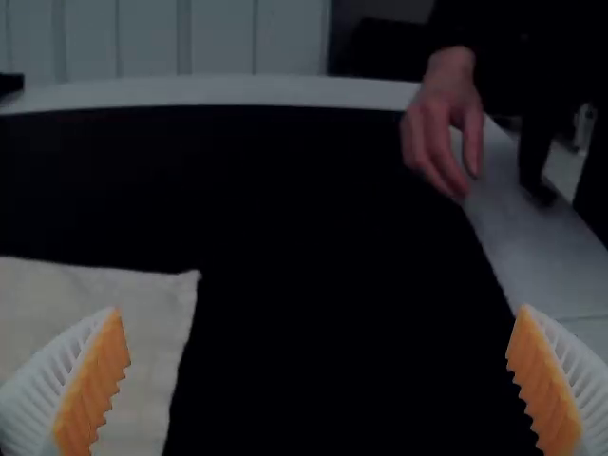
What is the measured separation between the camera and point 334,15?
3.25m

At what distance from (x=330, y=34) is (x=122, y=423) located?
3392 millimetres

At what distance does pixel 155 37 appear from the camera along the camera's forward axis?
3.08 meters

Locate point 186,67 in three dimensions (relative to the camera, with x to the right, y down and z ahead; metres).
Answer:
(-0.817, -1.117, 3.212)

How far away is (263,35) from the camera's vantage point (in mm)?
3129

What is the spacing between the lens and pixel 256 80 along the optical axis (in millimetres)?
1023

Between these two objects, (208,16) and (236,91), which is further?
(208,16)

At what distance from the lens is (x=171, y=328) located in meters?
0.38

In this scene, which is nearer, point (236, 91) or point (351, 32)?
point (236, 91)

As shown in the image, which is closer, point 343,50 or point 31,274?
point 31,274

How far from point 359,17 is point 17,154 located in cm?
305.5

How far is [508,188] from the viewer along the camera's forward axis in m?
0.66

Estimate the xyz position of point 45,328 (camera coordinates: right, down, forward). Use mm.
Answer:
(-212, 72, 362)

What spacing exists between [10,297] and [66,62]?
130.36 inches

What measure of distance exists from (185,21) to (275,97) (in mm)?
2520

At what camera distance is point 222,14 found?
3034mm

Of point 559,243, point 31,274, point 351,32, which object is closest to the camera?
point 31,274

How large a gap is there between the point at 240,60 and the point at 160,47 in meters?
0.56

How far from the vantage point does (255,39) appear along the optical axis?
10.303 feet

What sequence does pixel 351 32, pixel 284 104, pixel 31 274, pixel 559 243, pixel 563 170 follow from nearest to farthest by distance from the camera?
pixel 31 274 < pixel 559 243 < pixel 284 104 < pixel 563 170 < pixel 351 32

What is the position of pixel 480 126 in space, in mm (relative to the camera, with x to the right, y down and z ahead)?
(163, -107, 475)

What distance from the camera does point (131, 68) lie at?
3.18 meters

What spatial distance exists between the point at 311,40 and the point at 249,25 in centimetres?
41.0
